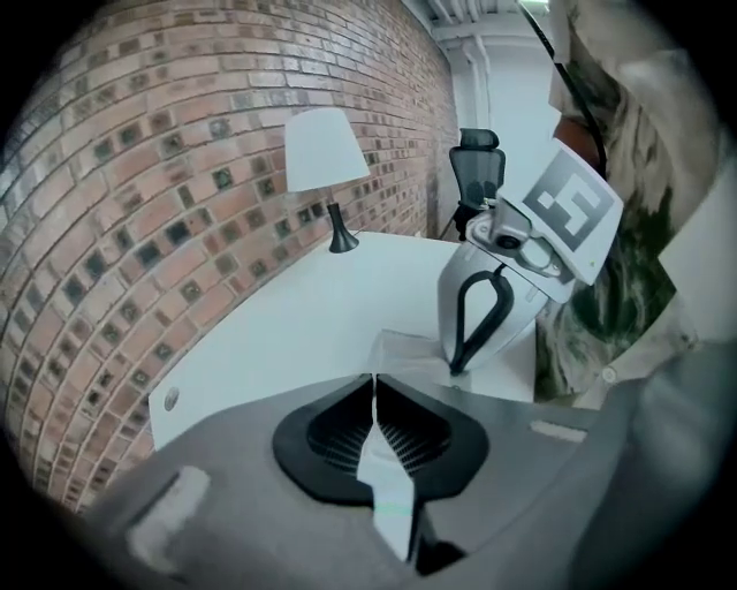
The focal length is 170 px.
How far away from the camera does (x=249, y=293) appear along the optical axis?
409 millimetres

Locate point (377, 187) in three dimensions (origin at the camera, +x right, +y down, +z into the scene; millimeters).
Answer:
(34, -491, 734)

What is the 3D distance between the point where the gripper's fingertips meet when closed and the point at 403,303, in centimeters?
21.3

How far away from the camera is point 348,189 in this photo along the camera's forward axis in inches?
23.68

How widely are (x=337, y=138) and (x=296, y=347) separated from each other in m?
0.44

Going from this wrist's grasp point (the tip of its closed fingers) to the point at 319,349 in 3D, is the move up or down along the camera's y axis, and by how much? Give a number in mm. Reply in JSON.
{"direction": "down", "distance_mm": 39}

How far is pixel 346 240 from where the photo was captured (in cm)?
49.6

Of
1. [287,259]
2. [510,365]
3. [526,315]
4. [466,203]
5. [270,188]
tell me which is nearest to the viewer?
[526,315]

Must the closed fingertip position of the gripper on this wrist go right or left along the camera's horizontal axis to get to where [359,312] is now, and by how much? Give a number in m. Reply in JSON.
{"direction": "left", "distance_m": 0.026}

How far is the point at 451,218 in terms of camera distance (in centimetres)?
221.3

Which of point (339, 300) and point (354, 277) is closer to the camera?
point (339, 300)

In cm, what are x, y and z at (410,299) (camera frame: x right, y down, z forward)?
(7.6, 1.2, 32.0)

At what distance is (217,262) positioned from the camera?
323 millimetres

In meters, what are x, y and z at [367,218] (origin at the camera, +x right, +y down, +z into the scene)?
(-0.009, -0.335, 0.746)

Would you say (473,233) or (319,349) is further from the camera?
(319,349)

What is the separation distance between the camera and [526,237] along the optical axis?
0.09m

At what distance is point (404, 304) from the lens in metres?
0.31

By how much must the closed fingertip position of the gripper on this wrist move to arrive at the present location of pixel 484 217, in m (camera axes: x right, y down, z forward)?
(0.084, -0.114, 0.009)

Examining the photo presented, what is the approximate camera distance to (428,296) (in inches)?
12.47

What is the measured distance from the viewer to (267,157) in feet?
1.11

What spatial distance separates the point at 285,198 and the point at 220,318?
1.184 feet

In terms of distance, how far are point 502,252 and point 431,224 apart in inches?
62.77

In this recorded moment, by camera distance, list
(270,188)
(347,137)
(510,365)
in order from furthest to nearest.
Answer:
(270,188) > (347,137) > (510,365)

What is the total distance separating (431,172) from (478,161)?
15.37 inches

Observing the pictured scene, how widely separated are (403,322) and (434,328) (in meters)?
0.05

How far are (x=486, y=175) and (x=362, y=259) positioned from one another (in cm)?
135.6

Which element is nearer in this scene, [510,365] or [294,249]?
[510,365]
